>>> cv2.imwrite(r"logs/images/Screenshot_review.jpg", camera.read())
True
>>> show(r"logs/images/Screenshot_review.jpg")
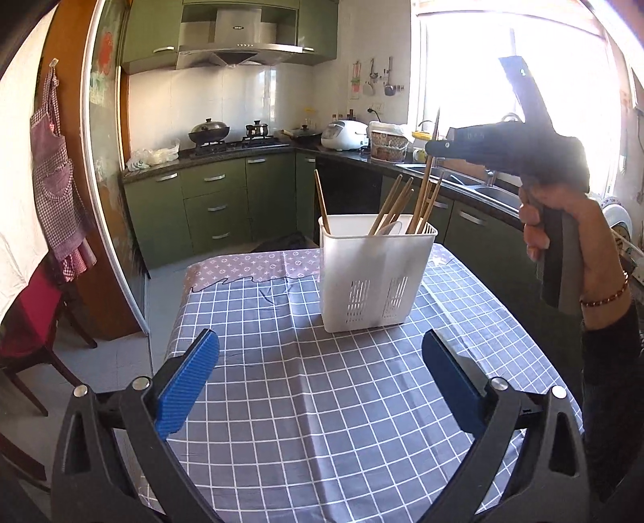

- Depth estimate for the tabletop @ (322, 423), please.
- The depth is 23.5 centimetres.
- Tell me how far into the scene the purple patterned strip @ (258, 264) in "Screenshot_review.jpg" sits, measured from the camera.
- Roughly 50.4 centimetres.
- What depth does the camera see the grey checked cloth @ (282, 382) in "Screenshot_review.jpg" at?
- The camera is 27.9 centimetres from the grey checked cloth @ (282, 382) in "Screenshot_review.jpg".
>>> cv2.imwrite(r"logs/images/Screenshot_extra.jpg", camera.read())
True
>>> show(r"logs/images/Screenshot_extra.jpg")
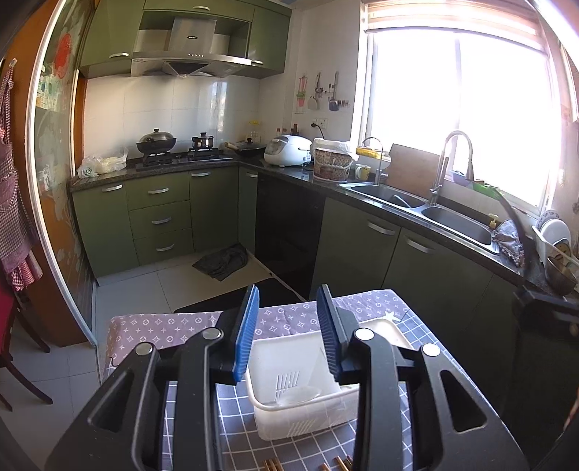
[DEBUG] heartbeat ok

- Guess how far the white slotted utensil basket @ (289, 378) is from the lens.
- 19.0 centimetres, roughly.
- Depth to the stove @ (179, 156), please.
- I'd say 161.7 centimetres.
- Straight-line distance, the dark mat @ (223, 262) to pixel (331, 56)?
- Roughly 191.7 centimetres.
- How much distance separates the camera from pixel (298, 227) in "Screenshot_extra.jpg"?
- 128.1 centimetres.
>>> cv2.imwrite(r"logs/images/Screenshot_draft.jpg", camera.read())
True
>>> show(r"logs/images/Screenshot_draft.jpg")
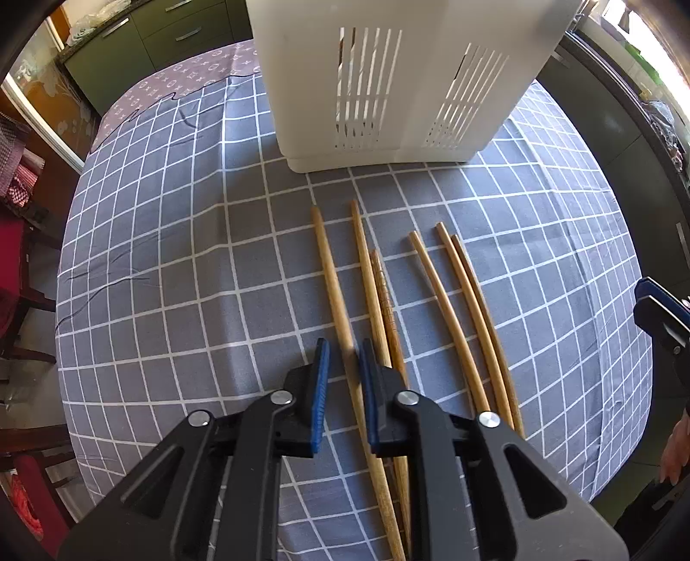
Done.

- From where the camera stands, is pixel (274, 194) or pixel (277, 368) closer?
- Pixel (277, 368) is closer to the camera.
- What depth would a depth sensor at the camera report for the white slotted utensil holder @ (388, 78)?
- Its depth is about 8.8 centimetres.
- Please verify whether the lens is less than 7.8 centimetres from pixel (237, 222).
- No.
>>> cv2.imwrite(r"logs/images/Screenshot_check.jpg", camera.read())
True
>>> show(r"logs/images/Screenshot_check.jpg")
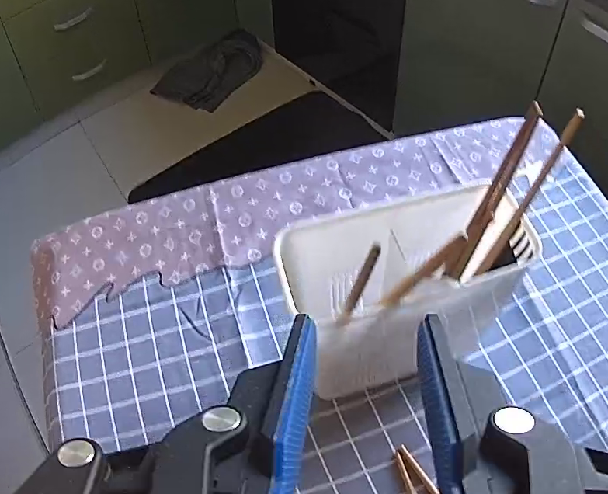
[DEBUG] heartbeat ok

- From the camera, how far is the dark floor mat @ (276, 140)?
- Approximately 155.7 centimetres.
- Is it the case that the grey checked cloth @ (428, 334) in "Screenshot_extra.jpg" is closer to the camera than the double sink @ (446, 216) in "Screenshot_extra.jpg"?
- Yes.
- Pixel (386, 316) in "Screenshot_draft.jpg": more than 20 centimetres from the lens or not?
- No.
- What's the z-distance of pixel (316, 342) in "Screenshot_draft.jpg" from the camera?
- Maybe 13.1 centimetres.
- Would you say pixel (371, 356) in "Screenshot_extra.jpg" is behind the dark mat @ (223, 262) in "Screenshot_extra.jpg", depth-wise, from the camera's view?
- No.
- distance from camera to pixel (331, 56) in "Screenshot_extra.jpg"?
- Depth: 136.6 centimetres.
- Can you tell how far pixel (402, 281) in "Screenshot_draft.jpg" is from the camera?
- About 14.0 centimetres from the camera.
